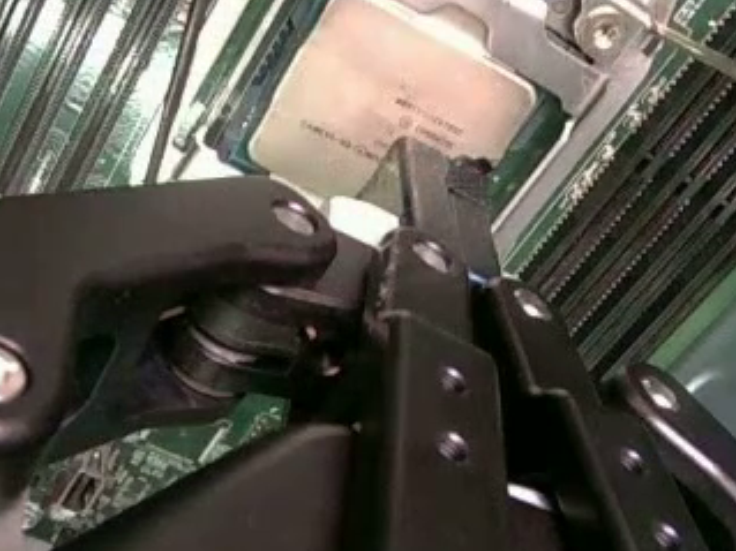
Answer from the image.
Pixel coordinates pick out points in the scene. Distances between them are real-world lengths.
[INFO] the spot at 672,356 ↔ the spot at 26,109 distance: 14.7 cm
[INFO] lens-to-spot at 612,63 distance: 16.5 cm
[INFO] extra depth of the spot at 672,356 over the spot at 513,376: 9.8 cm
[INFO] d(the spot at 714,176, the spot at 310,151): 8.3 cm
